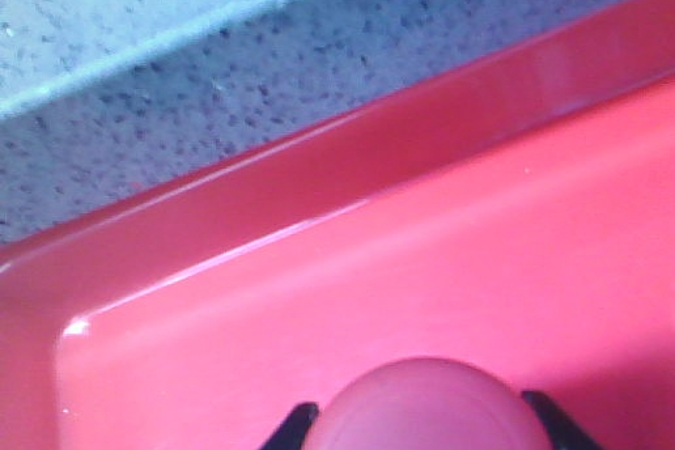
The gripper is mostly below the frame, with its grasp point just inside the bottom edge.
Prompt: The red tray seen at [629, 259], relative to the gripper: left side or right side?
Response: For the red tray, it's right.

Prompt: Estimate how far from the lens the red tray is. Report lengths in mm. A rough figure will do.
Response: Its depth is about 189 millimeters.

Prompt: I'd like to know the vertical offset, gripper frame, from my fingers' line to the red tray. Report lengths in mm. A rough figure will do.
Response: Nudge it 8 millimeters up.

